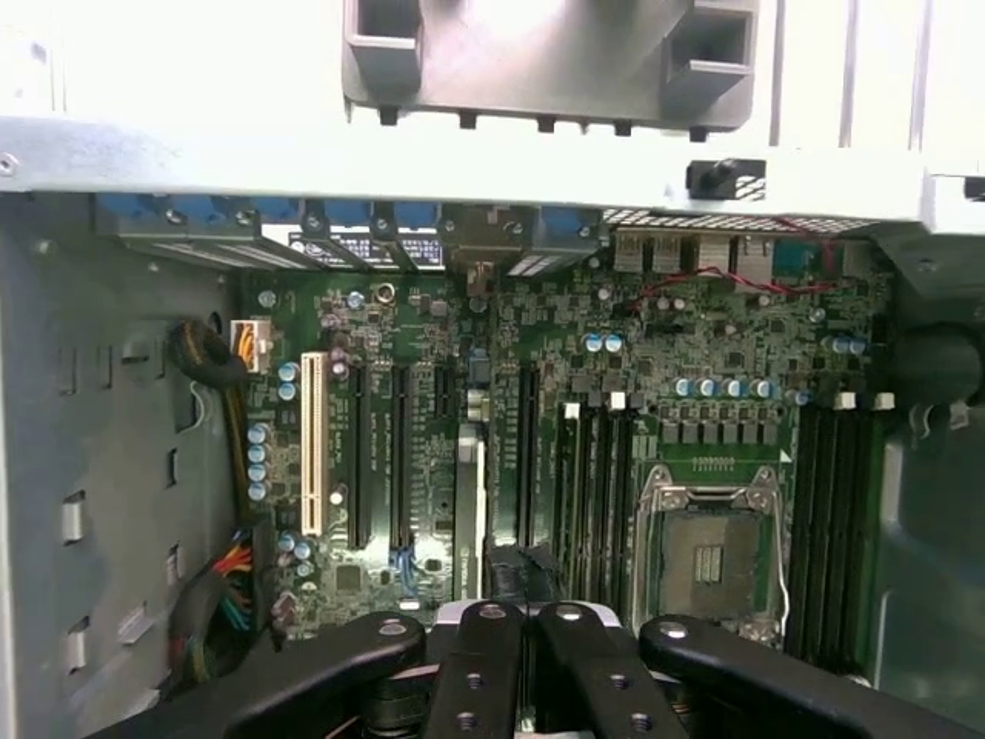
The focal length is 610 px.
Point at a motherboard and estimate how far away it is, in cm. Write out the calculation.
Pixel: (596, 414)
Opposite edges: (249, 432), (803, 438)
Apparent size = √((803 - 249)² + (438 - 432)²) = 554 px
Actual size ≈ 27.4 cm
Distance from the camera = focal length · actual size / apparent size = 610 · 27.4 / 554 = 30.2 cm
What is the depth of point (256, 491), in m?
0.286
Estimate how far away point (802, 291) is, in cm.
29.9
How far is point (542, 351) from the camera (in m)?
0.297
